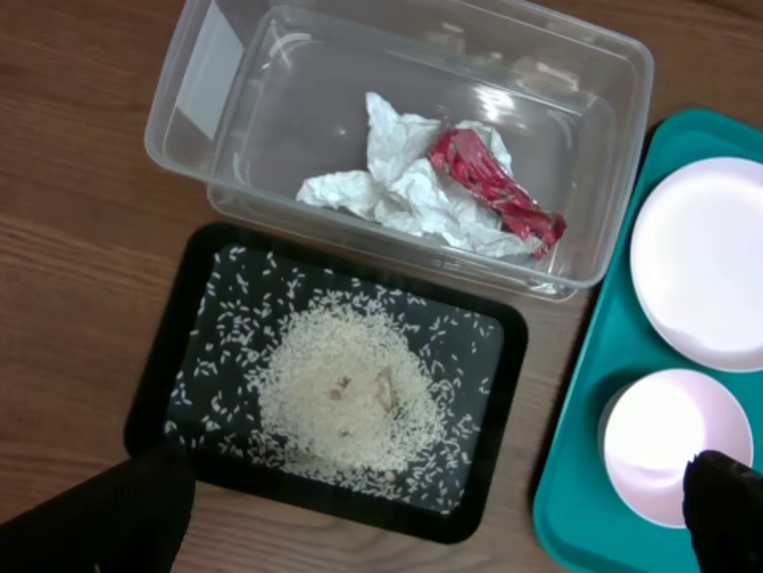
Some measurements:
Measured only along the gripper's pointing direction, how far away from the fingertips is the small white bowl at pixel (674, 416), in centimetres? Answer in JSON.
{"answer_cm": 28.1}
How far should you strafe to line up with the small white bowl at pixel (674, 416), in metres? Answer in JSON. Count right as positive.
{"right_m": 0.202}
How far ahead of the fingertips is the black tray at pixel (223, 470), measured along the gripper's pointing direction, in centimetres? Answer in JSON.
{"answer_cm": 23.0}
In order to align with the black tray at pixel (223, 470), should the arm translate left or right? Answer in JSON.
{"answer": "left"}
